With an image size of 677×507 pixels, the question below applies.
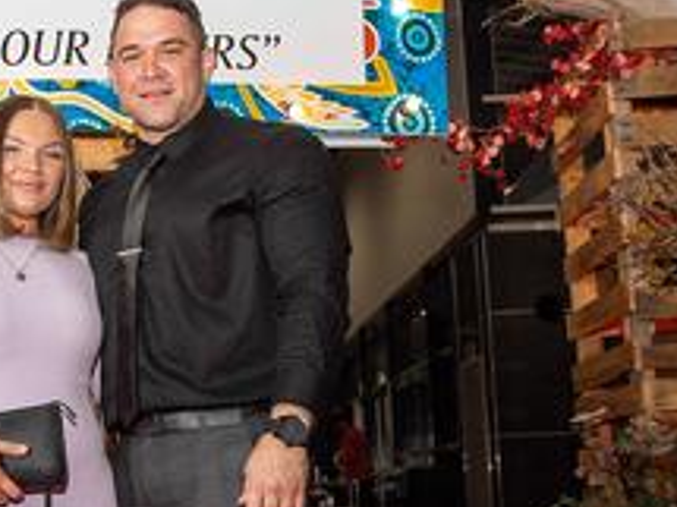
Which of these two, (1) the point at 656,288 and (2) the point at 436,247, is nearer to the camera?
(1) the point at 656,288

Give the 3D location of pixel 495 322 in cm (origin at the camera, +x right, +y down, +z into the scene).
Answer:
(127, 58, 1207)

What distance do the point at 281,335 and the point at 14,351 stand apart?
391 mm

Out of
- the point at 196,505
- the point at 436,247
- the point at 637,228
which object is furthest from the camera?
the point at 436,247

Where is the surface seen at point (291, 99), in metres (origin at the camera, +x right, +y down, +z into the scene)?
(-0.13, -0.41, 3.86)

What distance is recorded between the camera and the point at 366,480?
16043mm

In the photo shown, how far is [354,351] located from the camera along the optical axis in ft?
67.3

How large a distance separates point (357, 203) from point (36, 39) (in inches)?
611

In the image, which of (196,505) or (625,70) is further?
(625,70)

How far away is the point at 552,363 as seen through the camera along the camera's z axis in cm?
1195

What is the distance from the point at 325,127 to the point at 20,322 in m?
1.93

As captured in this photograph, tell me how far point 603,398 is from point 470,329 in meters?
8.59

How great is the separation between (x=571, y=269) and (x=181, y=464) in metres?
2.43

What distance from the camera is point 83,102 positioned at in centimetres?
374

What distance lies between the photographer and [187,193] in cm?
213

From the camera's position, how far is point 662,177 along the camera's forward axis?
3.79 meters

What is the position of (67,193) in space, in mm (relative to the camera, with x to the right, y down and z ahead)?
(-424, -95, 2206)

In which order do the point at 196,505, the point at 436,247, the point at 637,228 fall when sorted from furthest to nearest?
the point at 436,247, the point at 637,228, the point at 196,505

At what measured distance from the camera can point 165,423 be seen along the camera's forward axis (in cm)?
205

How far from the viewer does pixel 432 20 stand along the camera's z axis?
4.08 meters

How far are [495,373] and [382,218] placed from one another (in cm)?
620

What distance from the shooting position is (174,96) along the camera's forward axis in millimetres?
2178

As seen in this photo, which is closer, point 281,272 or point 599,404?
point 281,272
